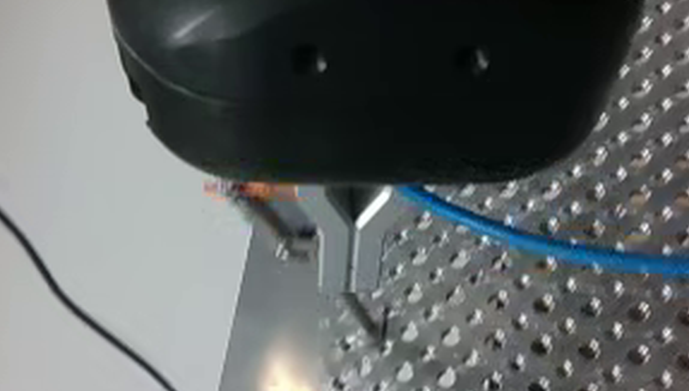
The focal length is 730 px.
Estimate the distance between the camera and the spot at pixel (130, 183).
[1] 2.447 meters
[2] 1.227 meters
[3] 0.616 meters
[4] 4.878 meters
2
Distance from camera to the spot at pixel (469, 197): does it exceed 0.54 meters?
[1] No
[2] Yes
1
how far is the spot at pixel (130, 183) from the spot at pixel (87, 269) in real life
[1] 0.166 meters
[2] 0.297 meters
1
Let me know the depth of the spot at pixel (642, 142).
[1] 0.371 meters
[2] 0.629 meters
1
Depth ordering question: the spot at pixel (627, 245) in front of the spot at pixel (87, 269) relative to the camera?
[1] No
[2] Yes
2
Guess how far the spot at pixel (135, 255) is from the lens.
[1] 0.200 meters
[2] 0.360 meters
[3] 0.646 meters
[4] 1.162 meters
4
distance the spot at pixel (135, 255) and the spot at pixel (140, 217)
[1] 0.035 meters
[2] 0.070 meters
2
